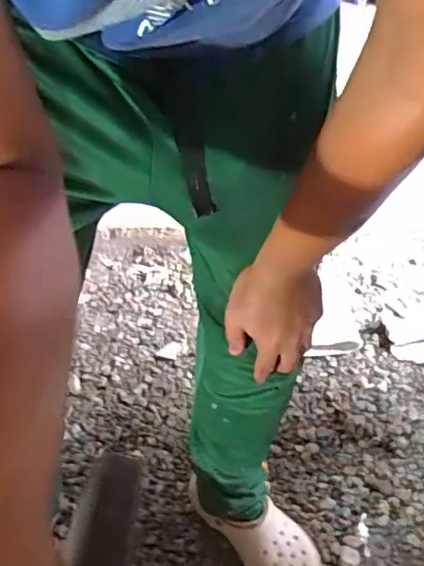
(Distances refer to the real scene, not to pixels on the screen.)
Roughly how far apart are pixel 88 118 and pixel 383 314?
109.0cm

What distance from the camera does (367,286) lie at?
157.5cm

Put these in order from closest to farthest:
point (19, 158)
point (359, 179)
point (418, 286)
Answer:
point (19, 158), point (359, 179), point (418, 286)

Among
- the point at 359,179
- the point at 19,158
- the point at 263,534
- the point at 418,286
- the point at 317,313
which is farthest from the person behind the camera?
the point at 418,286

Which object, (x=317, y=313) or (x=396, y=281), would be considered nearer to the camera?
(x=317, y=313)

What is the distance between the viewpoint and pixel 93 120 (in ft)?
1.798

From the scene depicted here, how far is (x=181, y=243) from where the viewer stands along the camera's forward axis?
164.7 centimetres

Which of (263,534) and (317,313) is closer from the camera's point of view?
(317,313)

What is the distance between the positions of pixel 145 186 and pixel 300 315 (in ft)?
0.685

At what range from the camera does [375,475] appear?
107.4 cm

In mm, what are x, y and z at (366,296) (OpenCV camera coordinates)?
(417, 46, 1540)

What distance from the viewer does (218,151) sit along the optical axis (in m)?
0.571

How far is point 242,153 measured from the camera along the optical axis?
1.877 feet

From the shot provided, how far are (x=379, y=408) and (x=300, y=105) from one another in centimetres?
83.1

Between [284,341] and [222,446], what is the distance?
31.1 centimetres

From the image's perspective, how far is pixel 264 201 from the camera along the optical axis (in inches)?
22.64

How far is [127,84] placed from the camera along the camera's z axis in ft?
1.799

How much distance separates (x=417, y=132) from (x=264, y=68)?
0.830ft

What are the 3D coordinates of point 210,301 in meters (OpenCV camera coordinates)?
(-0.003, 0.025, 0.653)

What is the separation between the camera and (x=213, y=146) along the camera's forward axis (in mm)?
570

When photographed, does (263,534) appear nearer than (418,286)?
Yes

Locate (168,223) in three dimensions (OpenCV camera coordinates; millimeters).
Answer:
(-129, -165, 1625)

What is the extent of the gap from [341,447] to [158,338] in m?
0.492
